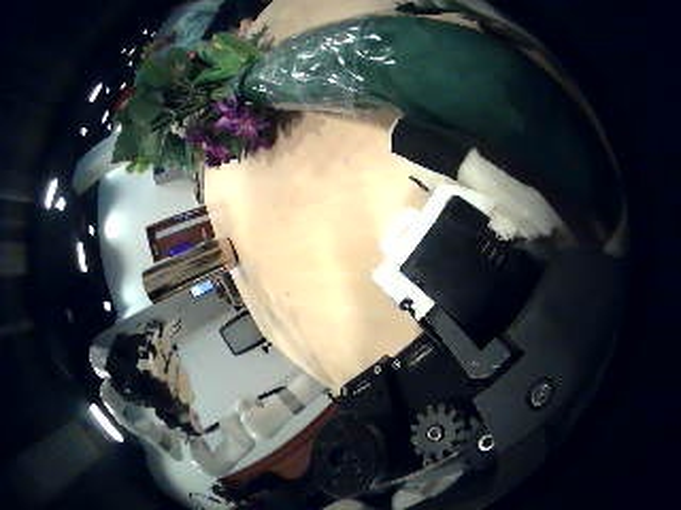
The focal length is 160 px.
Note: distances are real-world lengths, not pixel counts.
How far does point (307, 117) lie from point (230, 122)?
60mm

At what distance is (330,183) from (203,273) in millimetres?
448

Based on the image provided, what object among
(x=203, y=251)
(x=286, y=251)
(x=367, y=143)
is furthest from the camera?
(x=203, y=251)

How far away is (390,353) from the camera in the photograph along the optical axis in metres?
0.139

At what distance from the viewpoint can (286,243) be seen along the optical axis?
195 mm

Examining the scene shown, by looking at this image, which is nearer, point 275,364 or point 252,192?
point 252,192

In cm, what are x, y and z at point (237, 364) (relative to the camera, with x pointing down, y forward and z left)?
(147.9, 159.8, 126.9)

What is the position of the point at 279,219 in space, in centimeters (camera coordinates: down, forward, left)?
(-3.7, 18.5, 6.6)

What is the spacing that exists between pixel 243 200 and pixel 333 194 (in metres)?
0.211

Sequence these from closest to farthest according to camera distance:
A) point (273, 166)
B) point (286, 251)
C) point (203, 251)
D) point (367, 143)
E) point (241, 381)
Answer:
point (367, 143) < point (273, 166) < point (286, 251) < point (203, 251) < point (241, 381)

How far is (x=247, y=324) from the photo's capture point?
176.1 cm

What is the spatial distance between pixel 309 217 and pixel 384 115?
102 mm

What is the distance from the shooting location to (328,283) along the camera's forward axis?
164 mm

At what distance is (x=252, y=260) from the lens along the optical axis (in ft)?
1.084

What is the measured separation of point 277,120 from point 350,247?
0.148 m

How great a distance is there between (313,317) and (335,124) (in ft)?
0.742

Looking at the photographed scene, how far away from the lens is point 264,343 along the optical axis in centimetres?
175.5

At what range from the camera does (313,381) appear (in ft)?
1.391

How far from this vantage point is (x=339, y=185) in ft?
0.368

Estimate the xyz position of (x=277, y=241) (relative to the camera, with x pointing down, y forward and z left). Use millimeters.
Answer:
(-13, 209, 77)

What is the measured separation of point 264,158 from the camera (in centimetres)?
16.4

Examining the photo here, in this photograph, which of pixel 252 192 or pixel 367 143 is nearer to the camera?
pixel 367 143

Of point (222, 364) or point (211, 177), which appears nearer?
point (211, 177)
